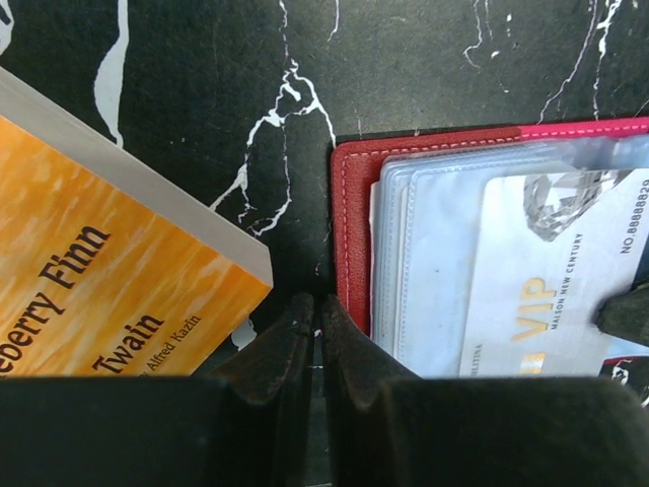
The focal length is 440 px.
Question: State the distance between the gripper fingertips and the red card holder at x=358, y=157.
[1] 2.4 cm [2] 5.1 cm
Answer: [2] 5.1 cm

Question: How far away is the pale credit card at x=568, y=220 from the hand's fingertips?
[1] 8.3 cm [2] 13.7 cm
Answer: [1] 8.3 cm

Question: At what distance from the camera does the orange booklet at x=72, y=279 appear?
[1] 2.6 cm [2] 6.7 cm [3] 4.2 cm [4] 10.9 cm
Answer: [4] 10.9 cm

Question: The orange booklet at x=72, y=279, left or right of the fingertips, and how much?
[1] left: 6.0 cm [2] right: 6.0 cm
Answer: [1] left: 6.0 cm

